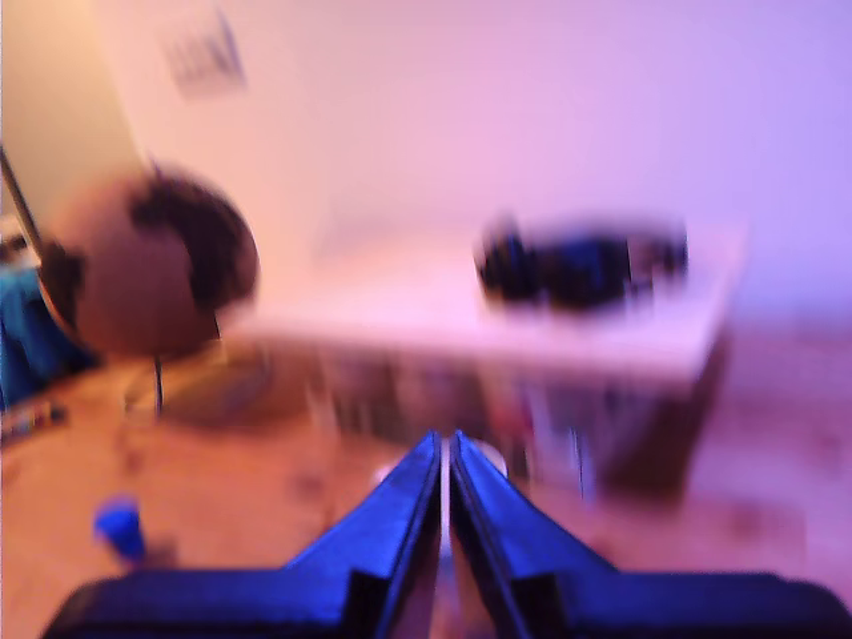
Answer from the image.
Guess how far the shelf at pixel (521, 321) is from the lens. 0.486 meters
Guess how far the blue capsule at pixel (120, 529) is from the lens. 0.496 meters
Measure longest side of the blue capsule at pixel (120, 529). 0.049 meters
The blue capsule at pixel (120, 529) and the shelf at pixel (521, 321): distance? 0.367 meters
